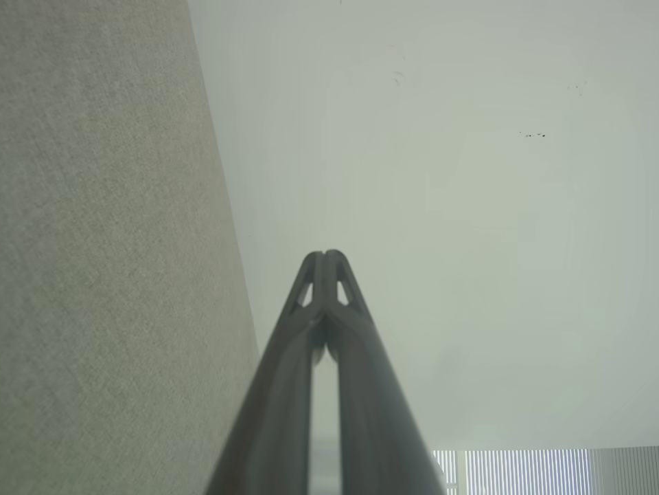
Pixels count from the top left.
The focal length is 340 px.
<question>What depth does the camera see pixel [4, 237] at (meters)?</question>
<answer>0.14 meters</answer>
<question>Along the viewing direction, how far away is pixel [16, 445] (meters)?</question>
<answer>0.15 meters</answer>
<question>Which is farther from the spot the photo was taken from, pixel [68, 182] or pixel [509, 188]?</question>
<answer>Pixel [509, 188]</answer>
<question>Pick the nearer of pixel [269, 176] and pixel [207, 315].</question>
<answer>Pixel [207, 315]</answer>
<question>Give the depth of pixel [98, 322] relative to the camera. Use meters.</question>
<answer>0.19 meters</answer>
